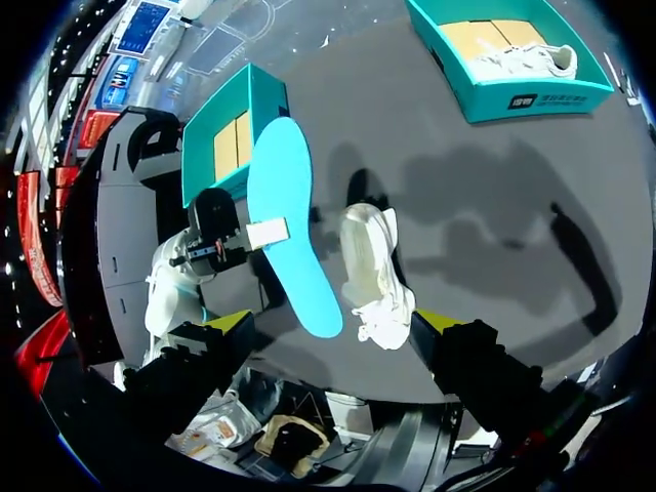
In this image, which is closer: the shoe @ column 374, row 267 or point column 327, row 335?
Between the shoe @ column 374, row 267 and point column 327, row 335, the one that comes first in depth is point column 327, row 335.
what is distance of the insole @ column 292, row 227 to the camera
The distance from the camera to the insole @ column 292, row 227 is 0.211 m.
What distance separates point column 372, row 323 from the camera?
The camera is separated from point column 372, row 323 by 0.357 m.
